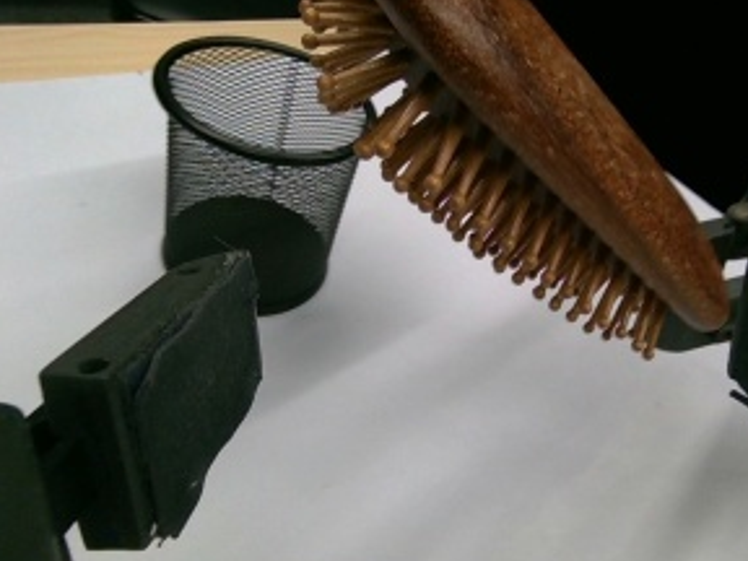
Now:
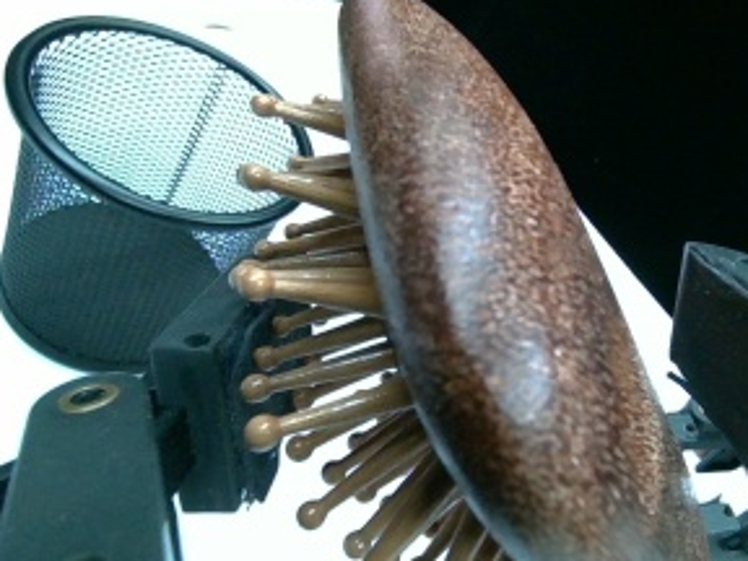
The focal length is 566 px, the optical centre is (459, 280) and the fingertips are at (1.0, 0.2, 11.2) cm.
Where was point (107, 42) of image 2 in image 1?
[213, 53]
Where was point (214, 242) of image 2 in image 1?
[318, 176]
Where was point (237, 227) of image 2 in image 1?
[332, 161]
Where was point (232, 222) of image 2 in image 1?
[328, 157]
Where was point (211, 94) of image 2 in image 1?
[291, 79]
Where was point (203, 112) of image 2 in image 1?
[288, 95]
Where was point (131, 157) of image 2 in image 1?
[243, 129]
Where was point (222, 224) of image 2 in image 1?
[321, 160]
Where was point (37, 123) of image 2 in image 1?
[178, 104]
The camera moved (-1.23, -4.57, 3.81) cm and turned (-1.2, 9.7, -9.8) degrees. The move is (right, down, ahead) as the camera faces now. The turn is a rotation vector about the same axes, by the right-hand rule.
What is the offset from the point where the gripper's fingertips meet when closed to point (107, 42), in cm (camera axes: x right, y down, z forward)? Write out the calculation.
Match in image 1: (213, 53)
Lens distortion: small
With the camera's turn undone = (213, 53) rotated by (1.2, -9.7, 9.8) degrees = (136, -33)
Parallax in y = -33 - 42 = -75 px
Pixels from centre = -33 - 280 = -313 px
Depth = (focal length × move down - pixels from centre × move ahead) / parallax = (566 × (-4.57) - (-313) × 3.81) / (-75) = (-2586.62 - (-1192.53)) / (-75) = -1394.09 / (-75) = 18.6 cm
Right of the camera ≈ -11.7 cm
Down from the camera ≈ -8.0 cm
From the fingertips = (right, down, depth) - fingertips = (-11.7, -8.0, 18.6) - (1.0, 0.2, 11.2) = (-12.7, -8.2, 7.4) cm
Would closing now pinch that exact spot? no
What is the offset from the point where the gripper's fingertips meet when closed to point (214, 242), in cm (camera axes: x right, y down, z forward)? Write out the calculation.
Match in image 1: (318, 176)
Lens distortion: small
With the camera's turn undone = (318, 176) rotated by (1.2, -9.7, 9.8) degrees = (233, 125)
Parallax in y = 125 - 242 = -117 px
Pixels from centre = 125 - 280 = -155 px
Depth = (focal length × move down - pixels from centre × move ahead) / parallax = (566 × (-4.57) - (-155) × 3.81) / (-117) = (-2586.62 - (-590.55)) / (-117) = -1996.07 / (-117) = 17.1 cm
Right of the camera = (x - centre x) × depth / focal length = (214 - 459) × 17.1 / 566 = -7.4 cm
Down from the camera = (y - centre y) × depth / focal length = (242 - 280) × 17.1 / 566 = -1.1 cm
From the fingertips = (right, down, depth) - fingertips = (-7.4, -1.1, 17.1) - (1.0, 0.2, 11.2) = (-8.4, -1.3, 5.9) cm
Would closing now pinch that exact spot? no
